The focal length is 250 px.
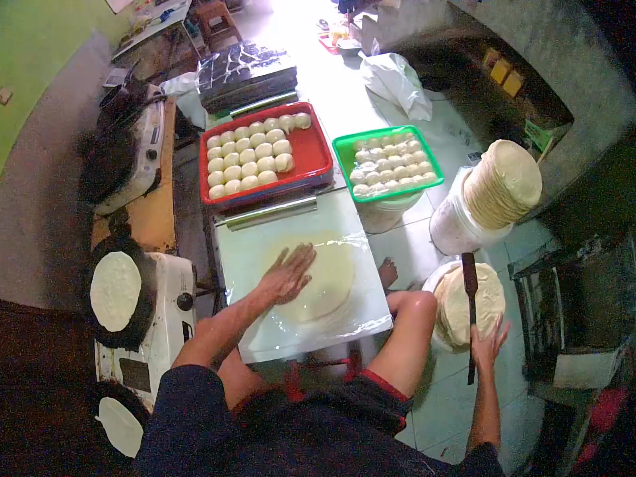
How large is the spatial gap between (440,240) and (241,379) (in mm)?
993

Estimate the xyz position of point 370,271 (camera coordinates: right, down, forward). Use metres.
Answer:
(0.132, 0.082, 0.605)

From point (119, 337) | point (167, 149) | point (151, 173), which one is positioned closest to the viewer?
point (119, 337)

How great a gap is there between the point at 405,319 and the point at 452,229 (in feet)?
1.771

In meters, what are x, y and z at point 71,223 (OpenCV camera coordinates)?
(-0.807, -0.050, 0.494)

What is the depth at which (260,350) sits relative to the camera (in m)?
0.564

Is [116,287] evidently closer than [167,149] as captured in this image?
Yes

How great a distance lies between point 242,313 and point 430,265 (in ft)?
3.106

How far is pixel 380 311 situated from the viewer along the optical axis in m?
0.570

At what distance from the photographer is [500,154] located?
567 millimetres

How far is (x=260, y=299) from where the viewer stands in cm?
50.4

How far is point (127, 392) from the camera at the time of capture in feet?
1.436

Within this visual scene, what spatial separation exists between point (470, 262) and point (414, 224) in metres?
0.537

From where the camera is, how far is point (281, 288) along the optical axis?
0.570 metres

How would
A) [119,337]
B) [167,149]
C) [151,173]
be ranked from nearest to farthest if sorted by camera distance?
[119,337] < [151,173] < [167,149]

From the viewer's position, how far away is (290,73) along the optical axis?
70.4 cm

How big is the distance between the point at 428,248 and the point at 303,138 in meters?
0.802

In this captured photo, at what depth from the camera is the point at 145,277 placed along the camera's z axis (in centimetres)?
52.2

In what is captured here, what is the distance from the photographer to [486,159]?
60.9 cm

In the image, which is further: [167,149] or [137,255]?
[167,149]

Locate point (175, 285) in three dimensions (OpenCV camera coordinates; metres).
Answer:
(-0.371, 0.125, 0.558)

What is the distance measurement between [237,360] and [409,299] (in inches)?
18.74
